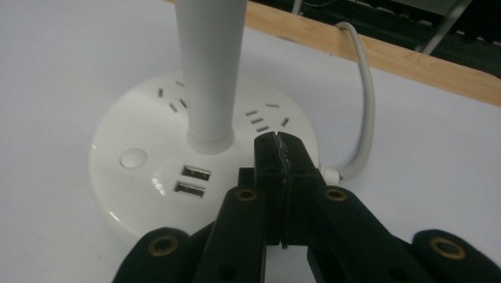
Q1. Looking at this photo, what's the depth of the round button?
A: 12.1 centimetres
B: 8.5 centimetres
A1. A

Q2. How wide is the round button, so I know how far to open the claw?
A2. 1.2 centimetres

